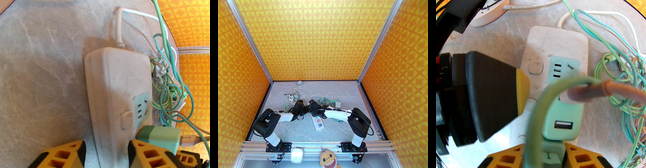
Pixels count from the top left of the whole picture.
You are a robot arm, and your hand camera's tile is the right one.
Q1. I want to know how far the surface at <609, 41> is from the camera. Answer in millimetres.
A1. 160 millimetres, roughly.

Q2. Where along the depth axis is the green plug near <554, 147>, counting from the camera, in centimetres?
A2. The depth is 6.7 centimetres.

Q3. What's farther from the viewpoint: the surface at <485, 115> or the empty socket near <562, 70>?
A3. The more distant is the empty socket near <562, 70>.

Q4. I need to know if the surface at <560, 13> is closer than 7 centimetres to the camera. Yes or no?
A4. no

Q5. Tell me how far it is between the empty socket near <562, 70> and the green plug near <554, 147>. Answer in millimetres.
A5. About 82 millimetres apart.

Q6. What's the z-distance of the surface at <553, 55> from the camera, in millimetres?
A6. The camera is 123 millimetres from the surface at <553, 55>.

